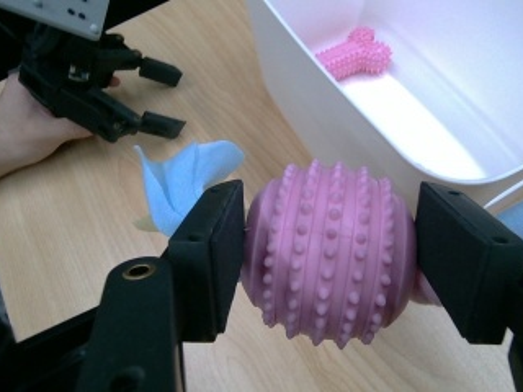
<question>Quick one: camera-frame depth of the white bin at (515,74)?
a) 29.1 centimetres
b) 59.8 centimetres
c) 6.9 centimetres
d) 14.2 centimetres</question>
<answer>a</answer>
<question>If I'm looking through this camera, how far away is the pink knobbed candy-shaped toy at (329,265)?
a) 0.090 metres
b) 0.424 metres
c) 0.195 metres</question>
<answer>a</answer>
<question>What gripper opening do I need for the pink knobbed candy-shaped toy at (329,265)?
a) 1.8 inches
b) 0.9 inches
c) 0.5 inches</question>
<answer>a</answer>
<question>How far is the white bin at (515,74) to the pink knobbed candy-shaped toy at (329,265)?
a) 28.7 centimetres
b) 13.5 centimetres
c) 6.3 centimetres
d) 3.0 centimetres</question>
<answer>a</answer>
